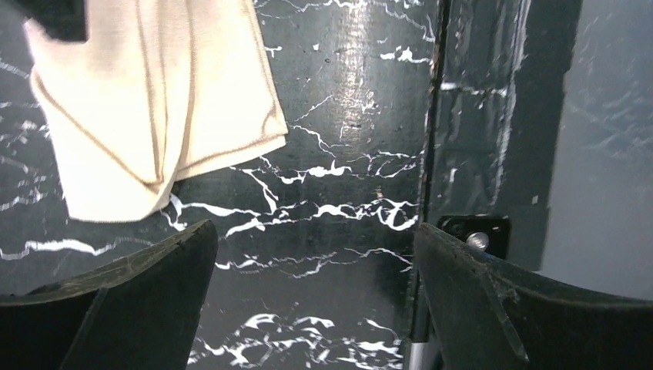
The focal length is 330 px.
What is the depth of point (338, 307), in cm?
30.0
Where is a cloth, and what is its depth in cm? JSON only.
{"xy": [155, 94], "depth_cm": 23.4}
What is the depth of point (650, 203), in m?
0.330
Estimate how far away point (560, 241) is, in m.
0.323
